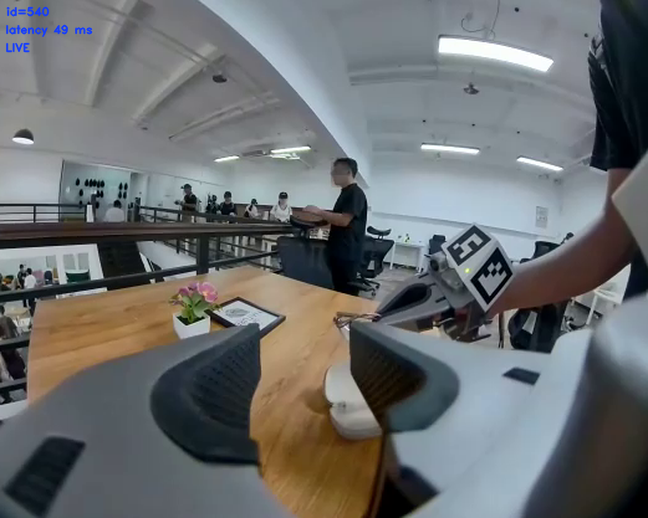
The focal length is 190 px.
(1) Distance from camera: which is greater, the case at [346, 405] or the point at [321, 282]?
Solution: the point at [321, 282]
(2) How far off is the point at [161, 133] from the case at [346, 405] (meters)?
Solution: about 7.23 metres
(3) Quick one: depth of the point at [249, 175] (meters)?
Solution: about 5.30 metres
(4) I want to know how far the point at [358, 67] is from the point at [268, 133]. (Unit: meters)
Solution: about 3.04 metres
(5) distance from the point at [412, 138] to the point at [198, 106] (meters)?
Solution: about 5.01 metres
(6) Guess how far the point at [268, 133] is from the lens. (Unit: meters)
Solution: about 4.16 metres
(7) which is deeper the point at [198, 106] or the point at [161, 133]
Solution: the point at [161, 133]
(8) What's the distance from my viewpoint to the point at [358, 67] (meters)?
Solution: about 1.98 metres
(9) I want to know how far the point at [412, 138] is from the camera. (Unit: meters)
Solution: about 3.65 metres
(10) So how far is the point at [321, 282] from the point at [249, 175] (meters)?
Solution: about 5.21 metres
